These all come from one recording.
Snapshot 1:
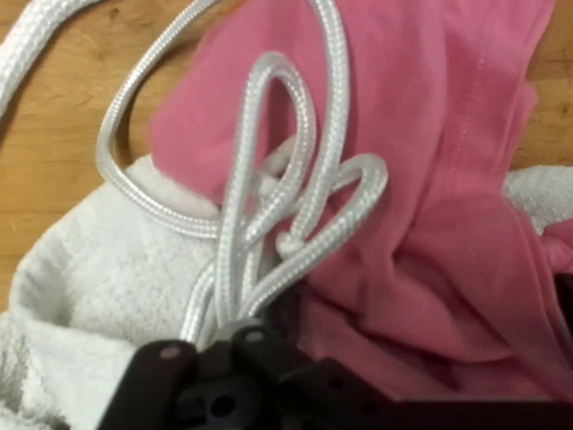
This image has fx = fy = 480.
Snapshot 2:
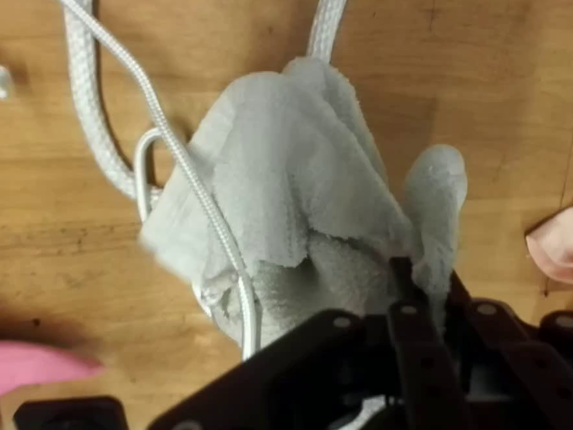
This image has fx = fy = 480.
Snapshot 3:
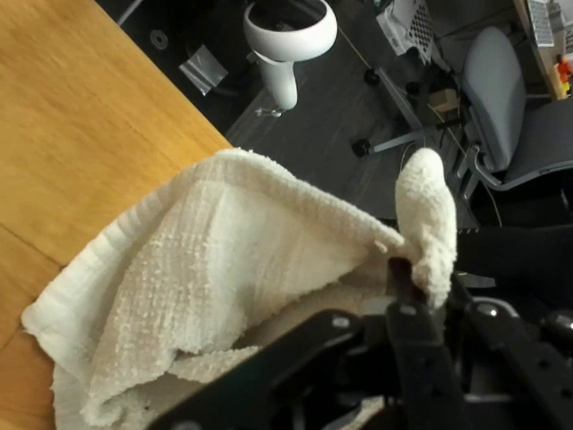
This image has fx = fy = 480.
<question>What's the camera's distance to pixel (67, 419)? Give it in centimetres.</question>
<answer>25.7 centimeters</answer>
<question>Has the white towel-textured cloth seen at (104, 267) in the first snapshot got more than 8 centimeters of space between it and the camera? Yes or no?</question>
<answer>yes</answer>
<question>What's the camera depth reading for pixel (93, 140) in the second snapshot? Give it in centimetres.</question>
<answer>29.4 centimeters</answer>
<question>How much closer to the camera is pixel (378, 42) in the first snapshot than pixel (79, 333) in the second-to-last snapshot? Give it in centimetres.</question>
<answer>18.8 centimeters</answer>
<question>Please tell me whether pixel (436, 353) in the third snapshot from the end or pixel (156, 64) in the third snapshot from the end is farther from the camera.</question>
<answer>pixel (156, 64) in the third snapshot from the end</answer>
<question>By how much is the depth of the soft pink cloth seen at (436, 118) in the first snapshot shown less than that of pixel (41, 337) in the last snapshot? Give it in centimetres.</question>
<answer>9.9 centimeters</answer>
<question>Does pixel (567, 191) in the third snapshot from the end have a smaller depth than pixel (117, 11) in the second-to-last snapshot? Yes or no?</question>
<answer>yes</answer>
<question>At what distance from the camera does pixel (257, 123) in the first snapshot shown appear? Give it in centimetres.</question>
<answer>16.2 centimeters</answer>
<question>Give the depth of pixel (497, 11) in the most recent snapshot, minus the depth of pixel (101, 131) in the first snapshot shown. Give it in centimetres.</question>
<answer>193.7 centimeters</answer>
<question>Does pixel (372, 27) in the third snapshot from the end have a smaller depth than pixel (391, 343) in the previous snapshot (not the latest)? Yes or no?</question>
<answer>no</answer>
